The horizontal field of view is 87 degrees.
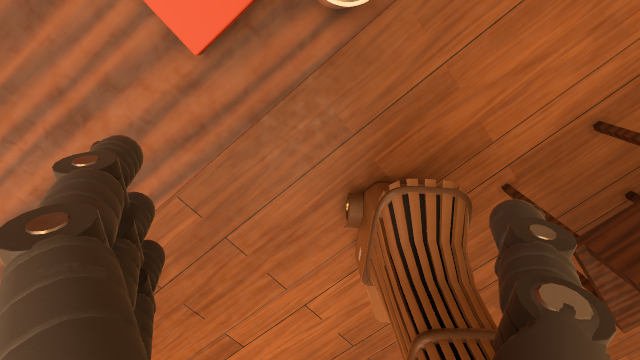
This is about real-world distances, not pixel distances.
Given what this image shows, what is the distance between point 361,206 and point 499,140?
61.6 cm

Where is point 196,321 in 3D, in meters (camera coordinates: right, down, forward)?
(-0.592, 0.679, 1.619)

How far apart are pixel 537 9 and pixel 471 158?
0.55 metres

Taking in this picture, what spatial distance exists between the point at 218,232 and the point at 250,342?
0.66m

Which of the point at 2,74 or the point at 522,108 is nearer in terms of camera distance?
the point at 2,74

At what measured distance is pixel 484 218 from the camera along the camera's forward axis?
148.9 cm

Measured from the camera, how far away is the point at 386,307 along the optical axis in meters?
1.07

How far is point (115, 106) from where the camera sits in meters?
0.47

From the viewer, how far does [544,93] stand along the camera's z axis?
1.27 metres

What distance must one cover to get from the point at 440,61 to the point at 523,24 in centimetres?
30.1

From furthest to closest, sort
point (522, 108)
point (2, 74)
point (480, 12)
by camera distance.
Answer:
point (522, 108)
point (480, 12)
point (2, 74)

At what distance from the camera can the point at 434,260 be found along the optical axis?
103.2 centimetres

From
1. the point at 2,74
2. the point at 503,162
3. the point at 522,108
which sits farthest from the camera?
the point at 503,162

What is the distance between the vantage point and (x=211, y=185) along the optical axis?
133.5cm

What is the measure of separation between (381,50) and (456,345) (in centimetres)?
92.7

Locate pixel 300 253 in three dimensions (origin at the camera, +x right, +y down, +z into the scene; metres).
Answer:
(-0.087, 0.326, 1.498)

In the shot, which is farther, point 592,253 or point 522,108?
point 522,108

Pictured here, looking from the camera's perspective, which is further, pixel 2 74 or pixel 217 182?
pixel 217 182

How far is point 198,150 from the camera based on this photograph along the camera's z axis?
1.671ft

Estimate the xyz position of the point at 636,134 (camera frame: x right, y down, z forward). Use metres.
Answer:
(1.107, -0.159, 1.181)

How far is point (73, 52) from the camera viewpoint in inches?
17.45

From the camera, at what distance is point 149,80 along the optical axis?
1.522 feet

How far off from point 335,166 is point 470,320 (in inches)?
27.65
